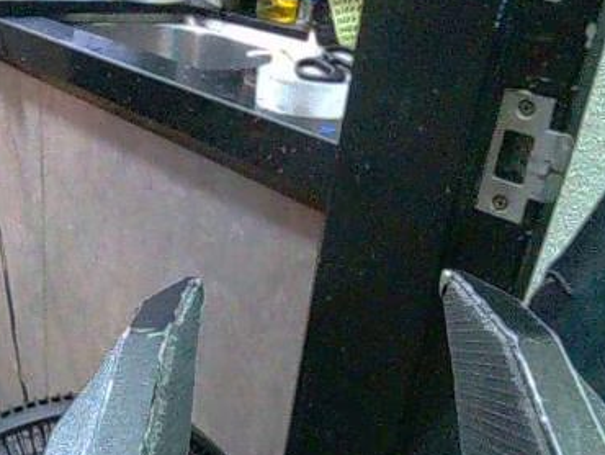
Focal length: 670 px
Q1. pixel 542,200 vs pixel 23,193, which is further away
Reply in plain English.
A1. The farther one is pixel 23,193.

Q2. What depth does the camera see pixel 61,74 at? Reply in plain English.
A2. 74.5cm, roughly.

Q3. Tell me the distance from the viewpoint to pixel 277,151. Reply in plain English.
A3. About 53.3cm.

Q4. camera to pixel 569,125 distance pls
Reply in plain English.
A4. It's about 33.5cm away.

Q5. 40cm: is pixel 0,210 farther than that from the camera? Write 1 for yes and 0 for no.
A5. 1

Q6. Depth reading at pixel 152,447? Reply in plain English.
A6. Around 7.3cm.

